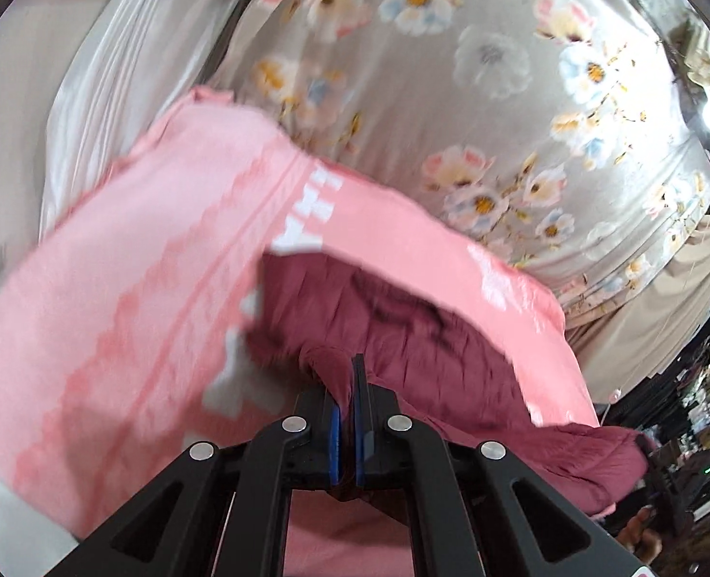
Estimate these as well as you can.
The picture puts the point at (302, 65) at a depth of 59.5 centimeters.
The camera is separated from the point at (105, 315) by 24.9 centimeters.
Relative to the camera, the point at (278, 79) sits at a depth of 62.0 centimeters.
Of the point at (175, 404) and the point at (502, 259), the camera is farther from the point at (502, 259).
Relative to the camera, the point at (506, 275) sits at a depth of 102.5 centimeters.
